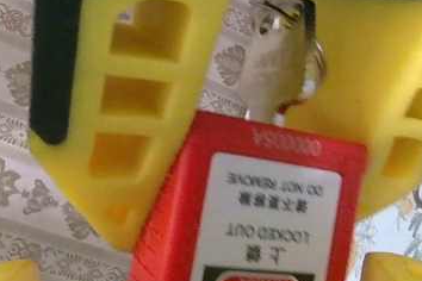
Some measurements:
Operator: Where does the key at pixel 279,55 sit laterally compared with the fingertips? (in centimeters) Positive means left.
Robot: -1.9
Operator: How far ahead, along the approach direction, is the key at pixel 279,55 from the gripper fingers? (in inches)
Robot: 1.1
